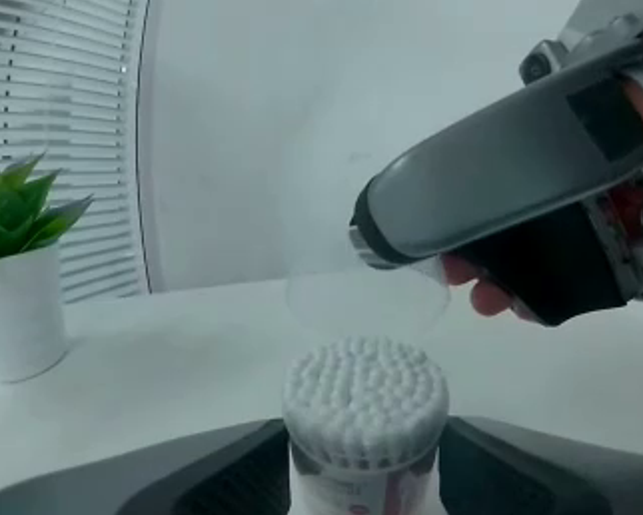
What distance is the cotton swab container at (366, 450) from the camera at in m? 0.075 m
which one is more distant the surface at (240, 302) or the surface at (128, 134) the surface at (128, 134)
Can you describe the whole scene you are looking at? A round container packed with white cotton swabs sits between the gripper's jaws at the bottom, above a white surface. A hand at the right holds a grey and black device that reaches in above it. Behind are a potted green plant, white blinds and a plain pale wall.
how much further back is the surface at (642, 320) compared to the surface at (516, 388)
Use m. 0.053 m
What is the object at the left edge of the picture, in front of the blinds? It is a green leafy plant in a white pot.
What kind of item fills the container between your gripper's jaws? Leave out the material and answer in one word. Swabs
